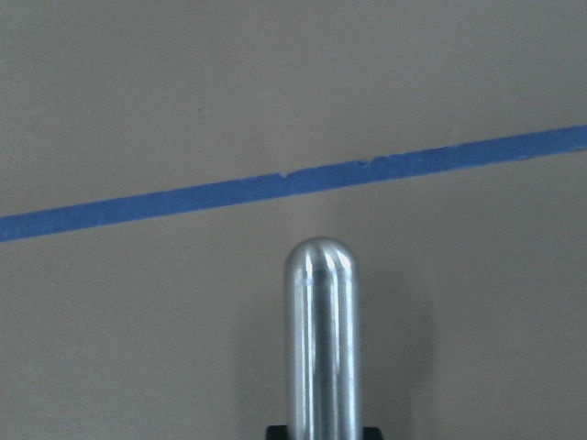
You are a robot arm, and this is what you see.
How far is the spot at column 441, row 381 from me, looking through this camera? 182 mm
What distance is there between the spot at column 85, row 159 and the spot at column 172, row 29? 69 mm
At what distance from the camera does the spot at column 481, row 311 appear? 185 mm
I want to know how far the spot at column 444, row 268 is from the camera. 186 mm
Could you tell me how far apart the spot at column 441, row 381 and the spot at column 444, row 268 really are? 48 mm
